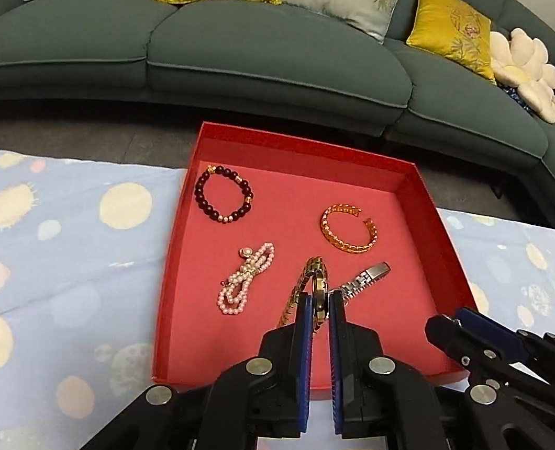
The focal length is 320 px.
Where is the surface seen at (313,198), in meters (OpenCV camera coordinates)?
(0.038, -0.028, 0.340)

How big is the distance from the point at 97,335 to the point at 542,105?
1.600 meters

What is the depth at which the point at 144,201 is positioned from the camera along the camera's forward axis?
28.5cm

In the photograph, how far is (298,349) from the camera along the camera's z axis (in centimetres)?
8.7

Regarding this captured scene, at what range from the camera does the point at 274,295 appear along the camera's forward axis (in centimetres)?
25.6

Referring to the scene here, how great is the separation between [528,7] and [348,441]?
213.0cm

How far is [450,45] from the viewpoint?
0.967 metres

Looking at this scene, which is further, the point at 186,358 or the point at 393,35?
the point at 393,35

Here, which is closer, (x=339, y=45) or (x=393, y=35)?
(x=339, y=45)

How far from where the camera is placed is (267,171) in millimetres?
348

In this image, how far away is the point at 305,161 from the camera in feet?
1.120

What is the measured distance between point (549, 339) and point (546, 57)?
1.895 meters

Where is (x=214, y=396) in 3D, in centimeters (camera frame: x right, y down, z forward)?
(-1.6, 4.0, 6.7)

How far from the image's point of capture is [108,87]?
714 millimetres

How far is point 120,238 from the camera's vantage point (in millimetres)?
254

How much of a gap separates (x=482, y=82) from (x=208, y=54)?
0.958 metres

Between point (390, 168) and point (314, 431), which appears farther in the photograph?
point (390, 168)

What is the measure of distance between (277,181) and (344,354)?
272 millimetres

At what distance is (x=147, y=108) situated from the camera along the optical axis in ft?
3.389

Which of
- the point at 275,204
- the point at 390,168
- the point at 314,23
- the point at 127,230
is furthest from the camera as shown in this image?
the point at 314,23

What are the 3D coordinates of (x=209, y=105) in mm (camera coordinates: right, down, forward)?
(-188, -313, 811)

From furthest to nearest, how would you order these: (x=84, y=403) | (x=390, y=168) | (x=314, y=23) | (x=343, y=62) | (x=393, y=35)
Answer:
(x=393, y=35), (x=314, y=23), (x=343, y=62), (x=390, y=168), (x=84, y=403)

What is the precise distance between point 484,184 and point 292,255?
1.337 meters
